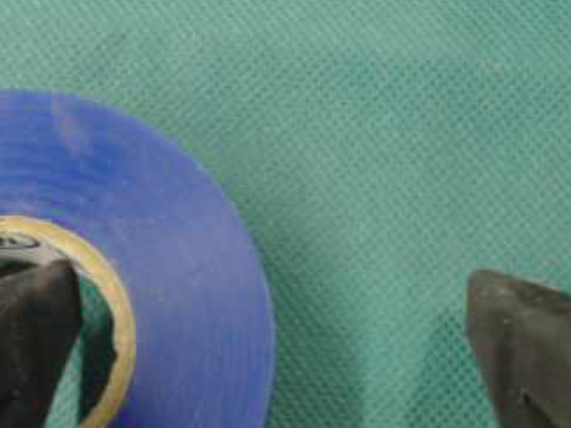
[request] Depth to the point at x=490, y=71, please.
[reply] Roughly 0.18 m.
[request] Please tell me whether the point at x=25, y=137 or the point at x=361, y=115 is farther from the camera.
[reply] The point at x=361, y=115, I'd say.
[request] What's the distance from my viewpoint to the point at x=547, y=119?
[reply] The point at x=547, y=119 sits about 0.18 m away.
